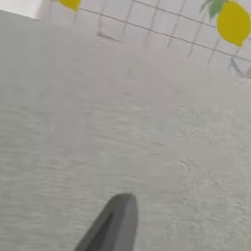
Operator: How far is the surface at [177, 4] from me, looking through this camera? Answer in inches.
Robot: In camera coordinates, the surface at [177, 4] has a depth of 34.8 in.
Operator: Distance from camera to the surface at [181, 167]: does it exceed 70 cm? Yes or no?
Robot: no
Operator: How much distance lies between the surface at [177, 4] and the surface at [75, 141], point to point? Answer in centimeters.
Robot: A string stretched from the surface at [177, 4] to the surface at [75, 141] would measure 67.8 cm.
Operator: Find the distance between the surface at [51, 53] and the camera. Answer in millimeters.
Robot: In this image, the depth of the surface at [51, 53] is roughly 346 mm.
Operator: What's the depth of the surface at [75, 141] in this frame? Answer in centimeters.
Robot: From the lens, the surface at [75, 141] is about 27.1 cm away.
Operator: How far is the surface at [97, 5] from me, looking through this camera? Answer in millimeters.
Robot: The estimated depth of the surface at [97, 5] from the camera is 898 mm.
